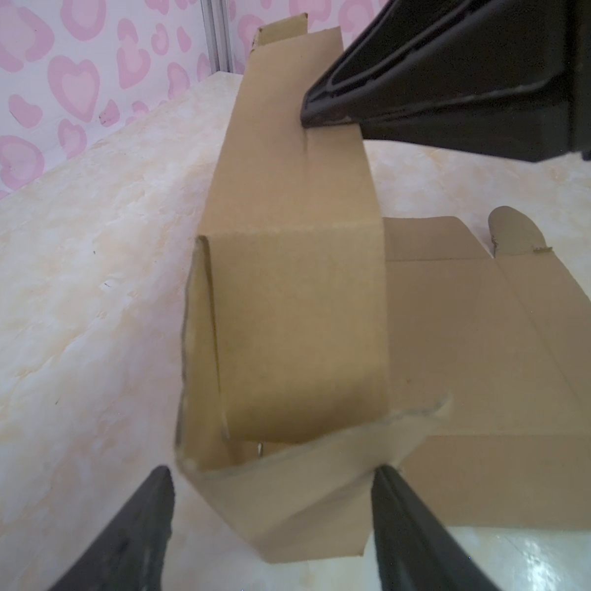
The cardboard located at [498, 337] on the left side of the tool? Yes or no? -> No.
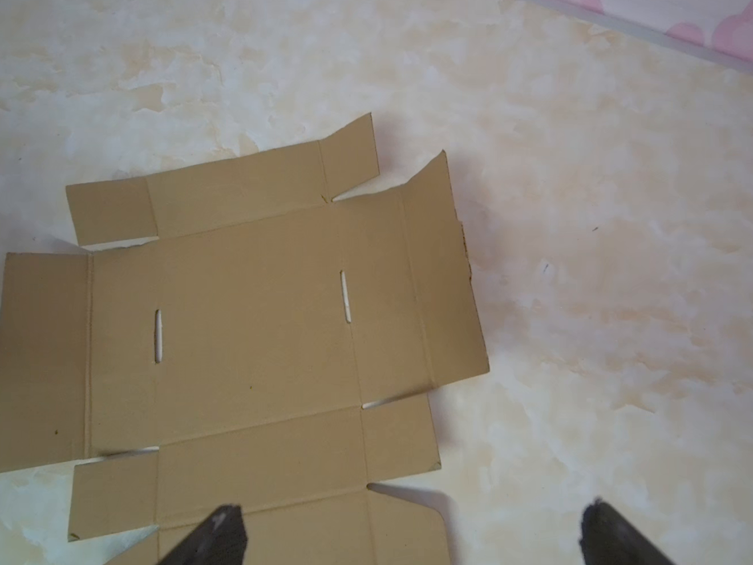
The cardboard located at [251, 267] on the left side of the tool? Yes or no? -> Yes.
